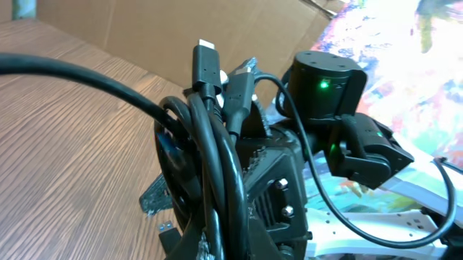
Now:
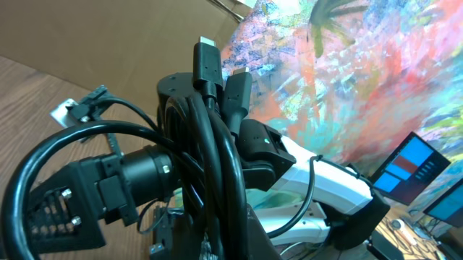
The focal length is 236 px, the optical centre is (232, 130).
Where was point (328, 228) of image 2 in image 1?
[444, 247]
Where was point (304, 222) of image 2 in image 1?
[411, 235]
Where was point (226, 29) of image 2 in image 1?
[315, 27]
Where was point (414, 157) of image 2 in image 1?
out of view
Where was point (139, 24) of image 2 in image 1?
[232, 28]
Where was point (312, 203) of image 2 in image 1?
[422, 214]
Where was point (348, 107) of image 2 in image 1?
[462, 112]
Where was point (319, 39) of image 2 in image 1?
[428, 31]
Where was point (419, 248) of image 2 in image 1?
out of view
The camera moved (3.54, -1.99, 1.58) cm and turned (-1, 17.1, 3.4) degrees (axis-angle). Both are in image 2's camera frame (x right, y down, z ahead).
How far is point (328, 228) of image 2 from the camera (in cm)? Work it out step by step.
Same point in image 1: (444, 247)
Lens distortion: small
With the camera's turn undone = (444, 247) rotated by (1, -17.1, -3.4) degrees = (345, 213)
Disparity in x = 345 - 328 = 17 px
Pixels from centre = 345 - 232 = 113 px
Depth = (focal length · move right - pixels from centre · move ahead) / disparity = (236 · 3.54 - 113 · 1.58) / 17 = (835.44 - 178.54) / 17 = 656.9 / 17 = 38.6 cm
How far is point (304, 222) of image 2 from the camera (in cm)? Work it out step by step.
Same point in image 1: (411, 235)
Lens distortion: small
With the camera's turn undone = (411, 235) rotated by (1, -17.1, -3.4) degrees = (322, 207)
Disparity in x = 322 - 304 = 18 px
Pixels from centre = 322 - 232 = 90 px
Depth = (focal length · move right - pixels from centre · move ahead) / disparity = (236 · 3.54 - 90 · 1.58) / 18 = (835.44 - 142.2) / 18 = 693.24 / 18 = 38.5 cm
